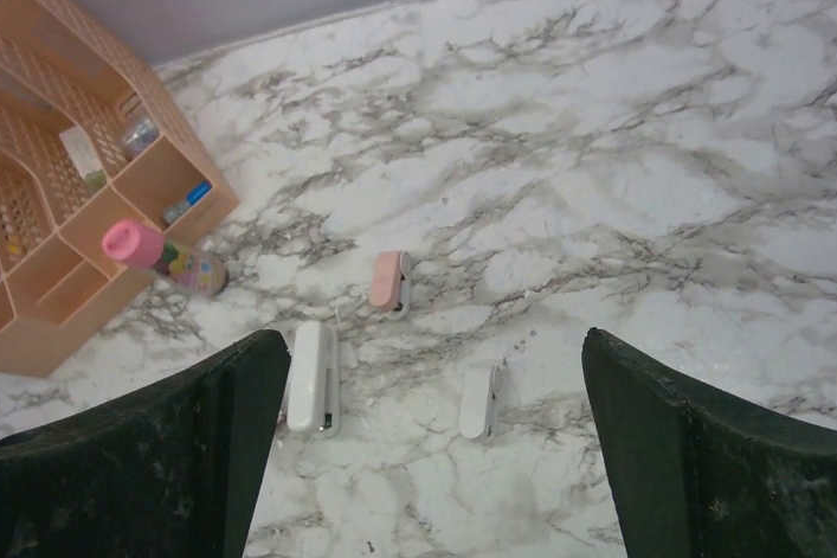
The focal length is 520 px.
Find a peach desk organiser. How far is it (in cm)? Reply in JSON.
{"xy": [44, 77], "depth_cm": 62.3}
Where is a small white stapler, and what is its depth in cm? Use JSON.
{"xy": [477, 418], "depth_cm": 42.6}
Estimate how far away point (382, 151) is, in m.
0.57
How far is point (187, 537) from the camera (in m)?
0.09
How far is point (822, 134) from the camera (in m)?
0.44
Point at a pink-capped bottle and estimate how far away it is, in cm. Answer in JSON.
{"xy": [135, 244], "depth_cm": 47.1}
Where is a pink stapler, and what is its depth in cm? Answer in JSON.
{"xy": [390, 286], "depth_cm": 47.1}
